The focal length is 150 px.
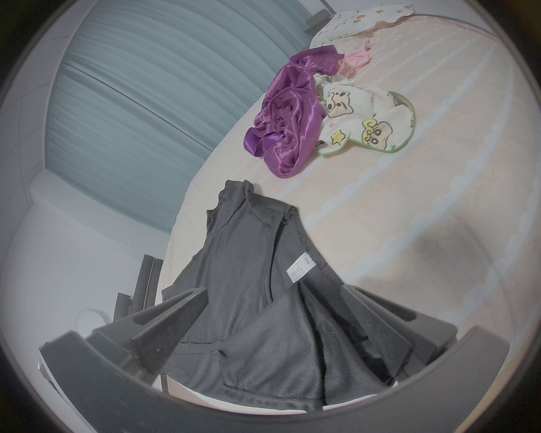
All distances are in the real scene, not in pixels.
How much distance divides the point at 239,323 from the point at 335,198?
0.207 m

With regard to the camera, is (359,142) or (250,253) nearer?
(359,142)

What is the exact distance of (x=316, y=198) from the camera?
0.184m

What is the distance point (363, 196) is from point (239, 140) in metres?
0.657

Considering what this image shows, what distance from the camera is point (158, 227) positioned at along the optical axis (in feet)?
6.848

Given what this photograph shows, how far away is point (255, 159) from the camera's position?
379 mm

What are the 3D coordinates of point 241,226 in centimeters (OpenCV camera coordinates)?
(-5.3, 1.8, 27.1)

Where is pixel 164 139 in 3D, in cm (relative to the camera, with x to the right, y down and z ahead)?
(-111.7, -81.1, 122.4)

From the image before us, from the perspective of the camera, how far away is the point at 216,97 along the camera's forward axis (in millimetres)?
1070

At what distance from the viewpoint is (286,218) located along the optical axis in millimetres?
194

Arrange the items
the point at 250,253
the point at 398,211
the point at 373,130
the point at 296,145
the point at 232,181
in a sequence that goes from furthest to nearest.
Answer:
the point at 232,181 → the point at 250,253 → the point at 296,145 → the point at 373,130 → the point at 398,211

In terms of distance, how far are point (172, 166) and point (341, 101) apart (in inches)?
72.86

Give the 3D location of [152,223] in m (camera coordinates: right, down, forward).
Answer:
(-1.929, 0.108, 1.985)

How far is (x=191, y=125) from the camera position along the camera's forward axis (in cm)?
119.6

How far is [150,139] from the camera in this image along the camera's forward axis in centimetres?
117.1

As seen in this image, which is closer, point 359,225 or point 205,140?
point 359,225

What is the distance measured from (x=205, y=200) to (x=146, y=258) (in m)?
2.016

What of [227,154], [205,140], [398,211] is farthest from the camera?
[205,140]

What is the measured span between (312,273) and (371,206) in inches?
3.56

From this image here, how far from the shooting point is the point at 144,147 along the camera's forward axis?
1.212 meters

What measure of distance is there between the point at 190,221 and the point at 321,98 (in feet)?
2.122

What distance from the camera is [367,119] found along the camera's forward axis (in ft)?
0.459
